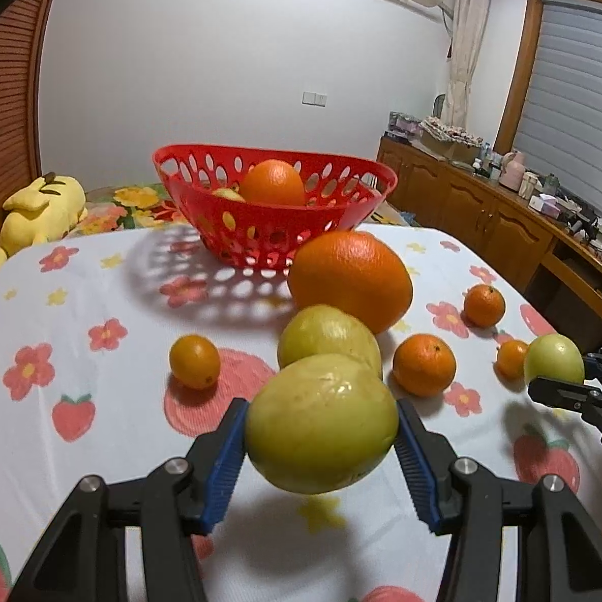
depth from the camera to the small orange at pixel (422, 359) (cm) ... 20
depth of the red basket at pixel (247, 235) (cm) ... 24
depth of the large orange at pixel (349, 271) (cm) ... 20
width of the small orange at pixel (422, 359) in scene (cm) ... 4
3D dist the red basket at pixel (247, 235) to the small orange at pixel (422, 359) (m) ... 0.16
